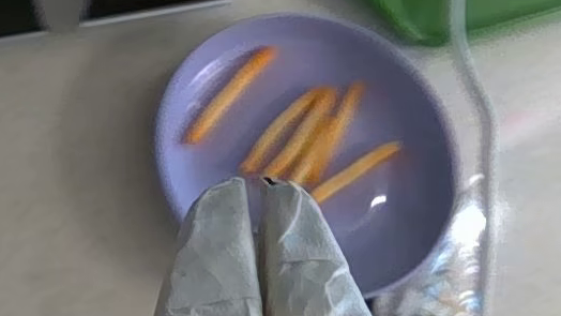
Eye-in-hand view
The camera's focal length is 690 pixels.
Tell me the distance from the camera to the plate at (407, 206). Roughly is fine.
The camera is 46 centimeters from the plate at (407, 206).

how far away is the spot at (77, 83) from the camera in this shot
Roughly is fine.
42 centimeters.

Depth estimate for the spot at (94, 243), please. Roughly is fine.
39 centimeters, roughly.

